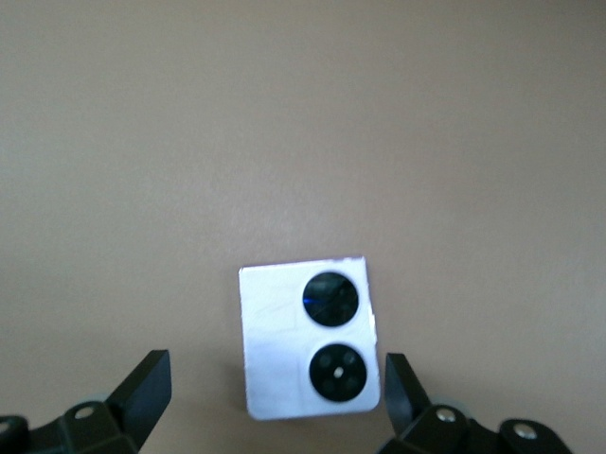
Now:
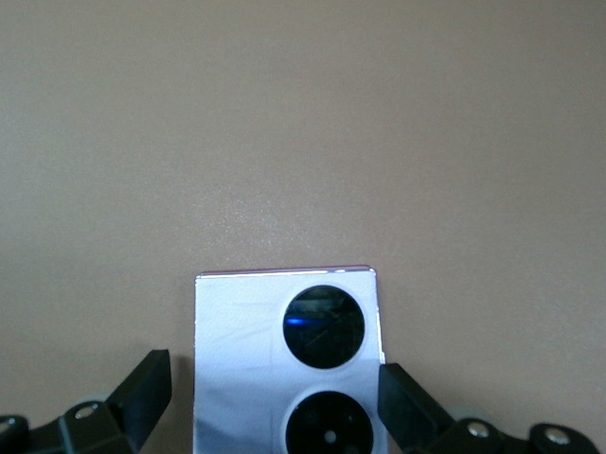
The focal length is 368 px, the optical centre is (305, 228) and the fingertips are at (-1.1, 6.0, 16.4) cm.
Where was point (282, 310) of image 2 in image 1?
[301, 289]
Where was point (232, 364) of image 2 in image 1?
[269, 328]
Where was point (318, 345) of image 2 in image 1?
[327, 311]
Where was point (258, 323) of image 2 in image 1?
[285, 299]
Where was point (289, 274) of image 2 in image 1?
[304, 265]
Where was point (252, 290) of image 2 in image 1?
[279, 277]
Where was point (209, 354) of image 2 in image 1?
[253, 322]
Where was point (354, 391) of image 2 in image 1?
[353, 341]
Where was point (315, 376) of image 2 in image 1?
[327, 332]
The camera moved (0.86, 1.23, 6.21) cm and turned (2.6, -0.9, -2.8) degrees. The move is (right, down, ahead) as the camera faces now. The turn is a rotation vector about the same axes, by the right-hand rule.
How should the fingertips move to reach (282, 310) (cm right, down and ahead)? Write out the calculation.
Match in image 1: (301, 289)
Lens distortion: small
With the camera's turn undone = (301, 289) rotated by (-2.6, 0.9, 2.8) degrees = (303, 306)
Parallax in x = 303 - 282 = 21 px
Pixels from centre = 303 - 305 = -2 px
Depth = (focal length * move right - pixels from centre * move ahead) / parallax = (368 * 0.86 - (-2) * 6.21) / 21 = (316.48 - (-12.42)) / 21 = 328.9 / 21 = 15.7 cm
Right of the camera = (x - centre x) * depth / focal length = (282 - 305) * 15.7 / 368 = -1.0 cm
Down from the camera = (y - centre y) * depth / focal length = (310 - 228) * 15.7 / 368 = 3.5 cm
Offset = (right, down, depth) - fingertips = (-1.0, 3.5, 15.7) - (-1.1, 6.0, 16.4) = (0.1, -2.5, -0.7) cm
If I closed now, would that point be between the fingertips? no
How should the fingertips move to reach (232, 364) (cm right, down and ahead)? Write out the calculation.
Match in image 1: (269, 328)
Lens distortion: small
With the camera's turn undone = (269, 328) rotated by (-2.6, 0.9, 2.8) degrees = (269, 344)
Parallax in x = 269 - 232 = 37 px
Pixels from centre = 269 - 305 = -36 px
Depth = (focal length * move right - pixels from centre * move ahead) / parallax = (368 * 0.86 - (-36) * 6.21) / 37 = (316.48 - (-223.56)) / 37 = 540.04 / 37 = 14.6 cm
Right of the camera = (x - centre x) * depth / focal length = (232 - 305) * 14.6 / 368 = -2.9 cm
Down from the camera = (y - centre y) * depth / focal length = (364 - 228) * 14.6 / 368 = 5.4 cm
Offset = (right, down, depth) - fingertips = (-2.9, 5.4, 14.6) - (-1.1, 6.0, 16.4) = (-1.8, -0.6, -1.8) cm
If I closed now, would that point be between the fingertips? yes
